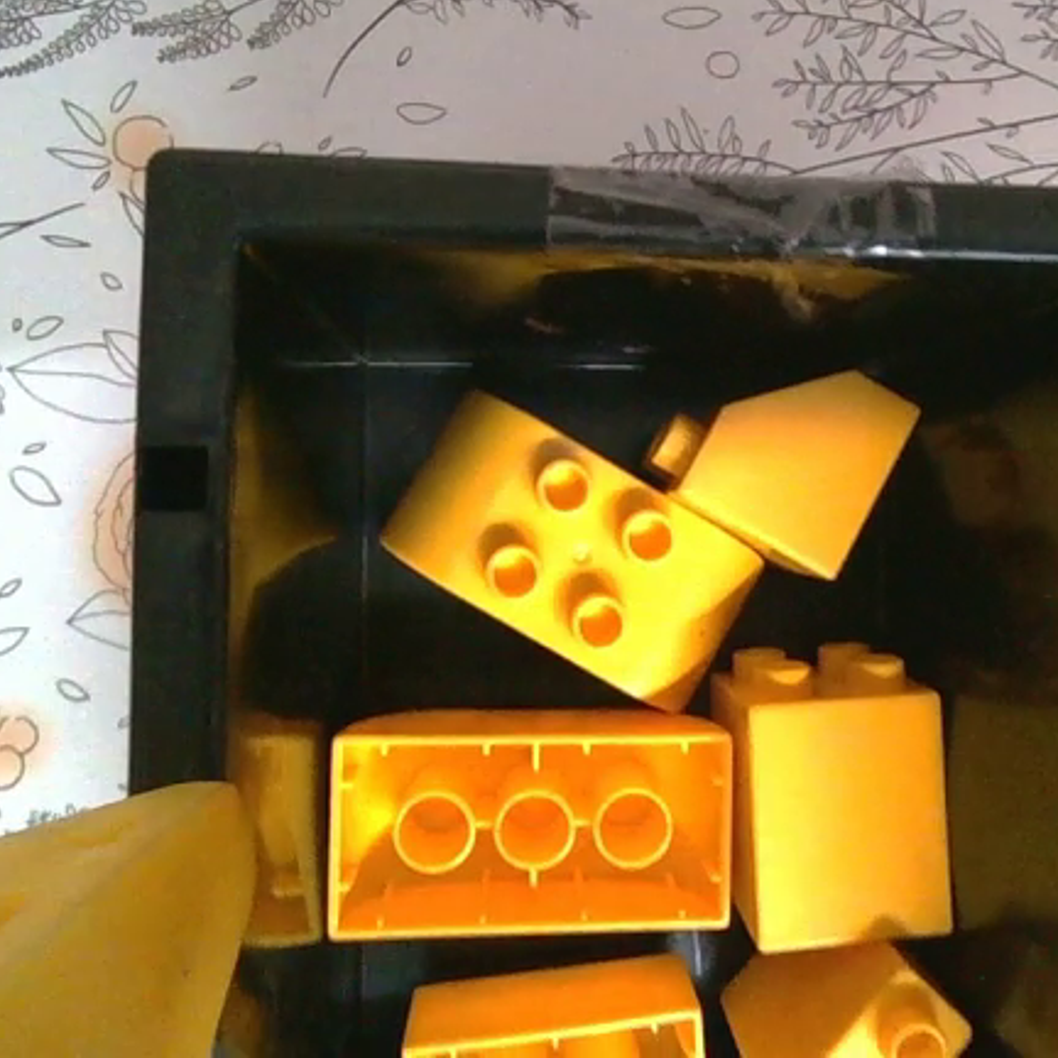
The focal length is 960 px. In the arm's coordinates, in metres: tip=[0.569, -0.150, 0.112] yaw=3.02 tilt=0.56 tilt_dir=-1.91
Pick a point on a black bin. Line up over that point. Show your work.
Black bin: pixel (341, 297)
Where the gripper would land: (606, 722)
Offset right in the image: about -0.037 m
Offset up in the image: about 0.060 m
Image right, in the arm's axes = (cos(yaw), sin(yaw)) = (cos(3.02), sin(3.02)) = (-0.993, 0.121)
Image up, in the arm's axes = (-sin(yaw), cos(yaw)) = (-0.121, -0.993)
Move = offset right * image right + offset up * image up = -0.037 * (-0.993, 0.121) + 0.060 * (-0.121, -0.993) = (0.029, -0.064) m
Goal = tip + move = (0.569, -0.150) + (0.029, -0.064) = (0.598, -0.214) m
Length of the move = sqrt(0.029^2 + (-0.064)^2) = 0.070 m
Lined up before the move (within 0.02 m)? 0.070 >= 0.02, so no
